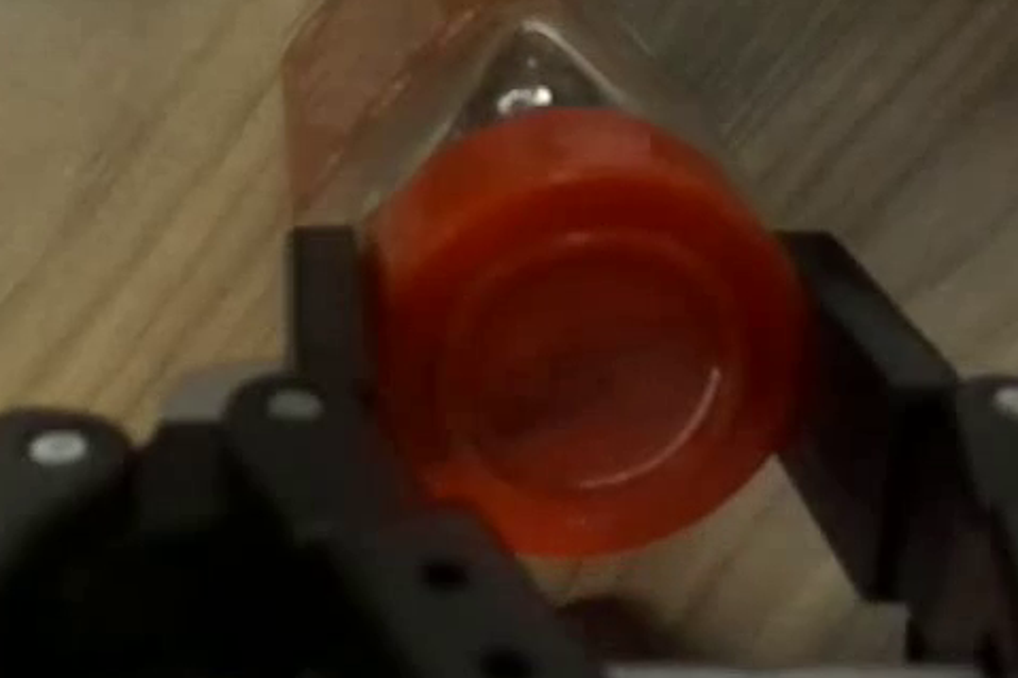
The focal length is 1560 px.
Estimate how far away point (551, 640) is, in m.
0.09
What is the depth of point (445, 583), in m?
0.10
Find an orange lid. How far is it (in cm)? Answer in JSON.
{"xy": [591, 300], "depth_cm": 14.6}
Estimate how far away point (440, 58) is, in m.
0.17
